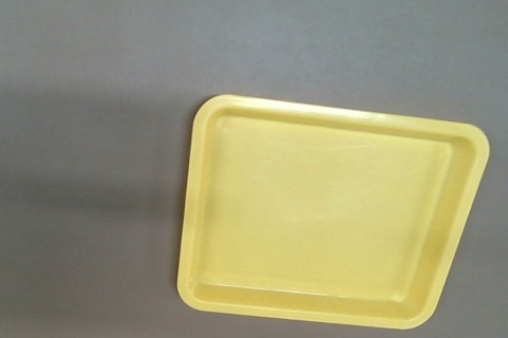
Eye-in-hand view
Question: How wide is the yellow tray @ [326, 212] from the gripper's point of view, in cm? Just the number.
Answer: 33.1

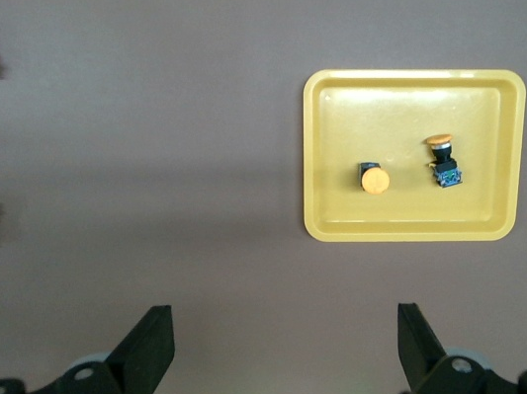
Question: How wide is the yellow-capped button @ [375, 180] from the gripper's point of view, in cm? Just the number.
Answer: 3.9

